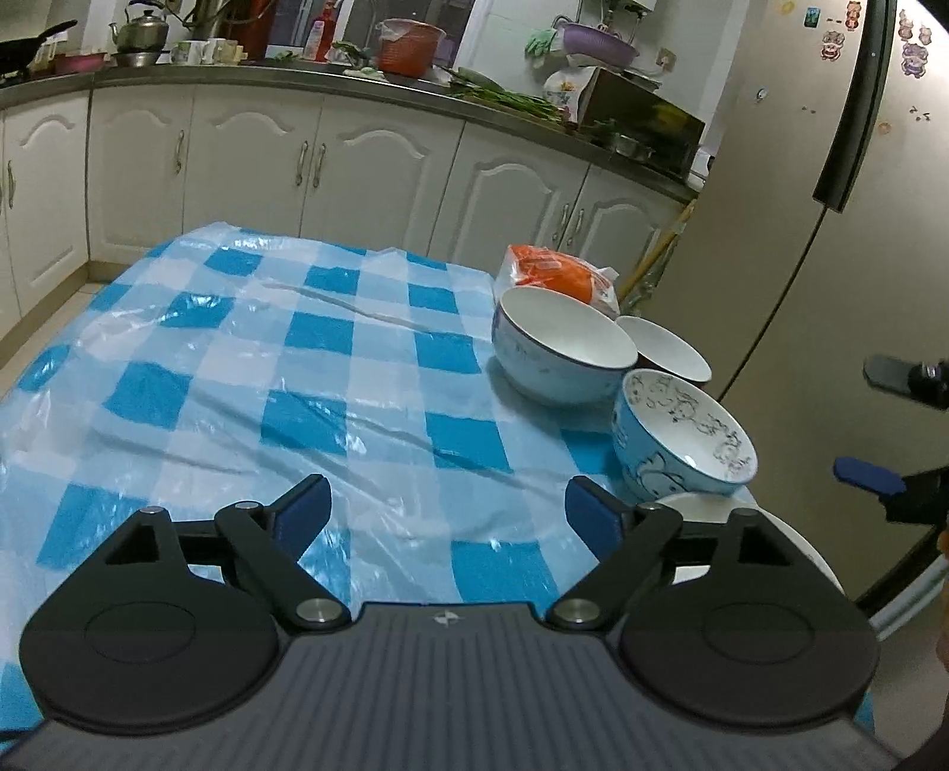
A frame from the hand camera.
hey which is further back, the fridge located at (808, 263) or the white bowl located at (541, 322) The more distant is the fridge.
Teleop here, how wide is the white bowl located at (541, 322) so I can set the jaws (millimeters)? Somewhere near 102 mm.
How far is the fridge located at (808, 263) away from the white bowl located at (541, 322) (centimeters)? My estimate is 58.6 cm.
